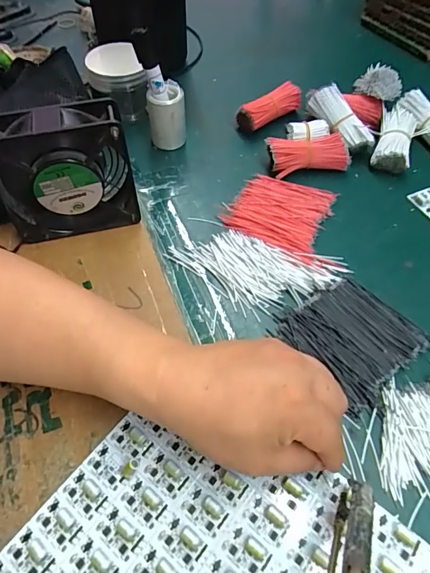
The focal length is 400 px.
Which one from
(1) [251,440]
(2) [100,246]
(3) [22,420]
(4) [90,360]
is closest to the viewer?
(1) [251,440]

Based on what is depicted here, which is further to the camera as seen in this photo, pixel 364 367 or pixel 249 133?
pixel 249 133

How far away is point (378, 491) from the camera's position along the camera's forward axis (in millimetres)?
284

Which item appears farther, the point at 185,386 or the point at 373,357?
the point at 373,357

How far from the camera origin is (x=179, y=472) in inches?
11.16

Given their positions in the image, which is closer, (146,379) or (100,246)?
(146,379)

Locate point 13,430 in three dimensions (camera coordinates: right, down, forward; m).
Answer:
(-0.153, 0.109, 0.300)

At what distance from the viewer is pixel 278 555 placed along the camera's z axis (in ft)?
0.854

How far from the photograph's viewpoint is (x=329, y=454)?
24.8 cm

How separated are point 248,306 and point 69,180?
0.198m

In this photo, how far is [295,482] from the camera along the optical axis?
28.0cm

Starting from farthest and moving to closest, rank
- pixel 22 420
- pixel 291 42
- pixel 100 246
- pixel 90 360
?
pixel 291 42 → pixel 100 246 → pixel 22 420 → pixel 90 360

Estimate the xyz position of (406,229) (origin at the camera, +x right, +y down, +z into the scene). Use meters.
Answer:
(0.198, -0.059, 0.416)

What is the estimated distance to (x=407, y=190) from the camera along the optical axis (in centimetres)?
44.5

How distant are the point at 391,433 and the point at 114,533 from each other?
8.16 inches

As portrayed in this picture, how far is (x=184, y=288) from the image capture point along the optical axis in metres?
0.378

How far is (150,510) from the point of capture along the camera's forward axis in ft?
0.891

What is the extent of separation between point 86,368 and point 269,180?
0.975 feet

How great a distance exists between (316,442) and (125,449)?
0.462 ft

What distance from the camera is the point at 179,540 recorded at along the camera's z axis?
0.263m

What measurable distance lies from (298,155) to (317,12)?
604 millimetres

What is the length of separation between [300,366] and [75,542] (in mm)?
187

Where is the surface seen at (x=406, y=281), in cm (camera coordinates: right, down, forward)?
(18.2, -0.5, 38.3)
